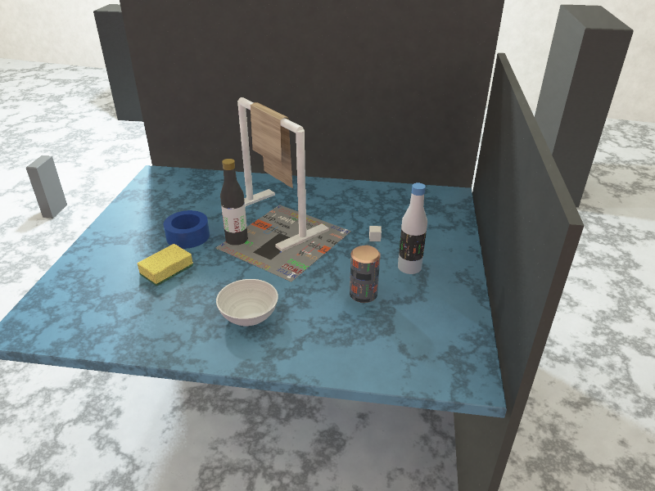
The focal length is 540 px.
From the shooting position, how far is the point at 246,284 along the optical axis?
1.25m

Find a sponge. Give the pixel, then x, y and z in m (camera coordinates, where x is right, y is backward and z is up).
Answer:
(164,264), at (-0.393, -1.313, -0.047)

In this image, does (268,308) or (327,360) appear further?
(268,308)

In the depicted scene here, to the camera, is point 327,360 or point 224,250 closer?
point 327,360

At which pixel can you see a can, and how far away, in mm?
(364, 273), 1203 mm

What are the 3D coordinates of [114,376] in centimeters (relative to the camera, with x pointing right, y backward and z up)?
(-73.1, -186.1, -44.8)

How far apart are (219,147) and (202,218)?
0.45 m

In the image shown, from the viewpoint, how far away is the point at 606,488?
60.22 inches

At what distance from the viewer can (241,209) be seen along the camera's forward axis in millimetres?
1397

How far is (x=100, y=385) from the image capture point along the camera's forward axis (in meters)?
1.83

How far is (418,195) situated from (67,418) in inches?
51.73

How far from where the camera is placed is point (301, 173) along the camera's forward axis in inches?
52.98

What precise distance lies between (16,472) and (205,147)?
3.710 feet

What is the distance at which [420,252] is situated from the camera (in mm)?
1316

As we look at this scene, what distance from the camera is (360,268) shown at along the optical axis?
1.20m

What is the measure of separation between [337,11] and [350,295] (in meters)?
0.82

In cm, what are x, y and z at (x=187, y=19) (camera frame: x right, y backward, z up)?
(-41.6, -160.6, 67.0)

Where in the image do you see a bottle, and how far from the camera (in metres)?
(413,232), 1.278 metres

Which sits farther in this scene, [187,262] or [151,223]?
[151,223]

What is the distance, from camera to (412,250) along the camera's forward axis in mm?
1307
